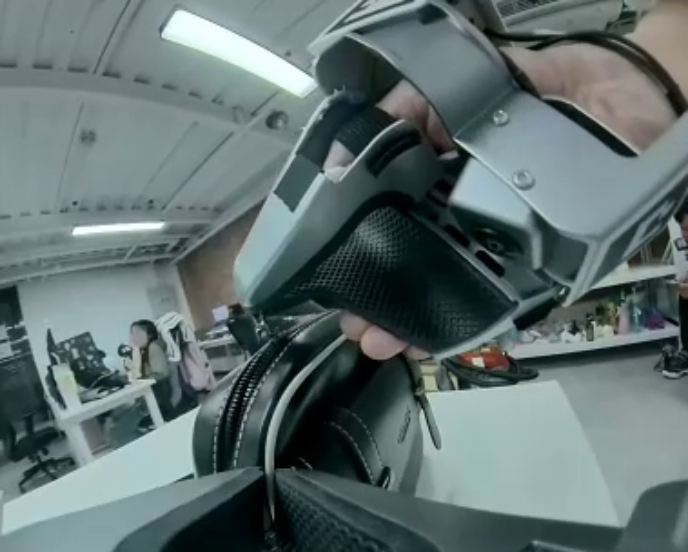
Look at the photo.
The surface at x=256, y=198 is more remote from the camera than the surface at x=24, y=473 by 251 centimeters.
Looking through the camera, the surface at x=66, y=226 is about 199 centimeters away.
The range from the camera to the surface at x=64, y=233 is 224 centimeters.
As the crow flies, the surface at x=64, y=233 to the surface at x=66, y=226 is 47 centimeters.
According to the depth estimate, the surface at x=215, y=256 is 386 centimeters from the camera.
